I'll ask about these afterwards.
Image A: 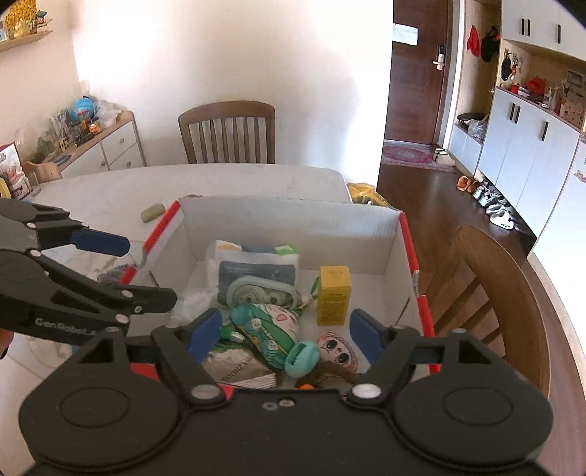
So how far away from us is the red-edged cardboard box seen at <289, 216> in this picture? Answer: 32.9 cm.
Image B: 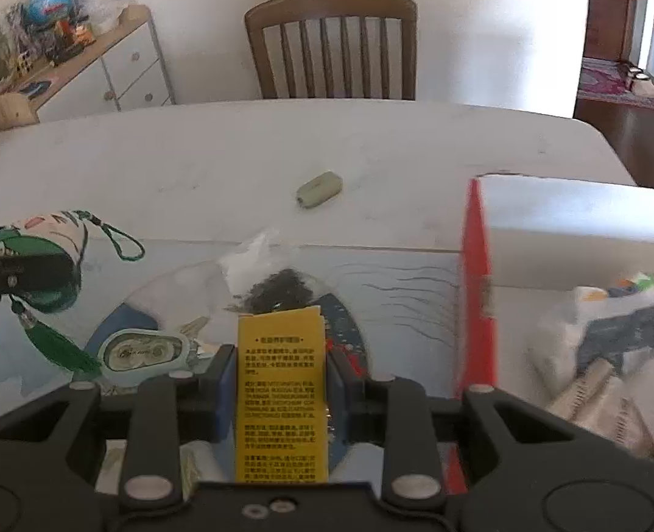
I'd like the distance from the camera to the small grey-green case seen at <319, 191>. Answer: 46.3 cm.
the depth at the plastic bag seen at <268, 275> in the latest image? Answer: 37.5 cm.
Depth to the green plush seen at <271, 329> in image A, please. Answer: 26.5 cm.
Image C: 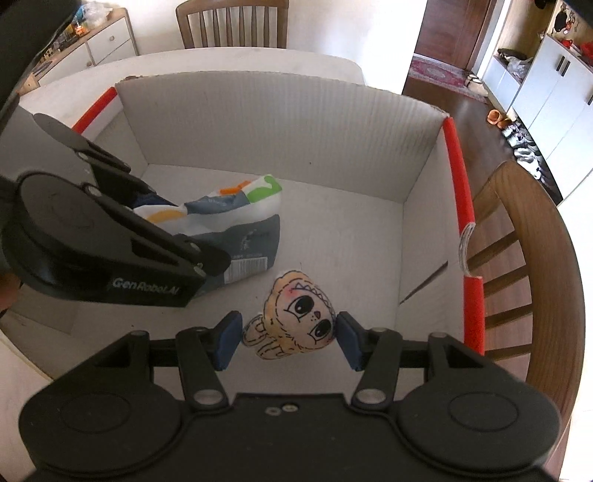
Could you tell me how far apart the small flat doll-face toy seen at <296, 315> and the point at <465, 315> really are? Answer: 8.1 cm.
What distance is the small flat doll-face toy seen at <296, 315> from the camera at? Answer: 13.6 cm.
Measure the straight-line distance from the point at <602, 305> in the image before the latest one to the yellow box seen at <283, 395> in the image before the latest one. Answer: 24.0 cm.
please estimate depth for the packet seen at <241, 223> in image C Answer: 17.6 cm.
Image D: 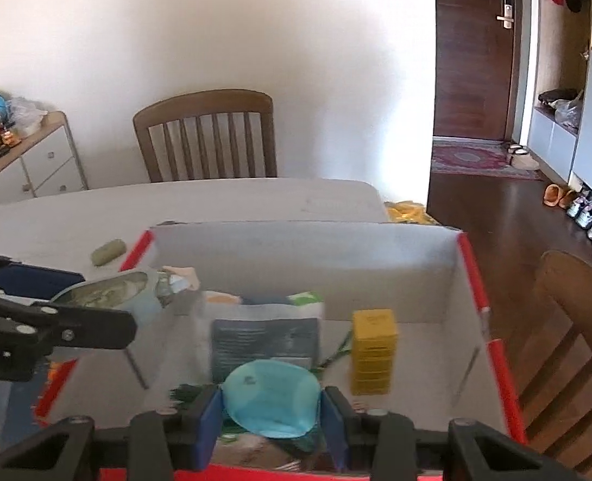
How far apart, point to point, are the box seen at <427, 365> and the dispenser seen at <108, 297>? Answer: 27.6 cm.
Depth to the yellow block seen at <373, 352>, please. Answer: 28.8 cm.
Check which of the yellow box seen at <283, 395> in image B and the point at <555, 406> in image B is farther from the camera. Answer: The point at <555, 406> in image B.
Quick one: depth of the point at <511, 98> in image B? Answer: 125.7 cm.
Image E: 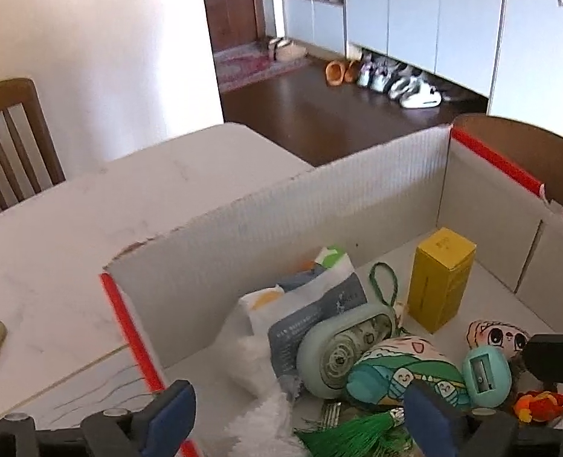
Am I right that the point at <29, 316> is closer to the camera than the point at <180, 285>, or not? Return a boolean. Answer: False
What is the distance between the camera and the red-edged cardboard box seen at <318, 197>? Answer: 31.4 cm.
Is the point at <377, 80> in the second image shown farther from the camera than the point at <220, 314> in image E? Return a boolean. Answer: True
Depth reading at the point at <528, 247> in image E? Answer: 30.9 cm.
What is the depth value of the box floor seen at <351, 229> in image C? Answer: 23.6 cm.
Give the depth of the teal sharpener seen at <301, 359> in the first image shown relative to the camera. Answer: 23.8 cm.
